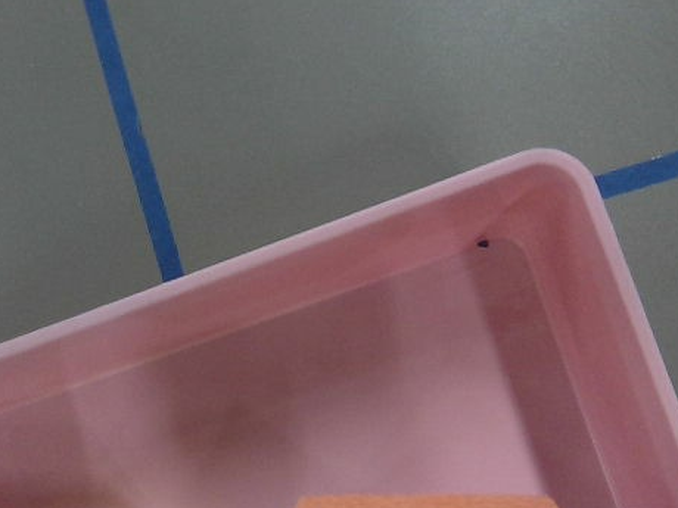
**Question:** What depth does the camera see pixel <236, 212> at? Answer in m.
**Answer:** 0.297 meters

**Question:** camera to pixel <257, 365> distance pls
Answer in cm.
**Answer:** 28.8 centimeters

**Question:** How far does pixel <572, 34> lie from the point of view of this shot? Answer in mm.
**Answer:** 279 millimeters

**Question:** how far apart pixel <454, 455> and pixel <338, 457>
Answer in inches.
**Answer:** 1.9 inches

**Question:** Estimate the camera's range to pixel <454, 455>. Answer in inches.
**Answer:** 10.7 inches

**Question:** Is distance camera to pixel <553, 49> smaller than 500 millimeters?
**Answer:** yep

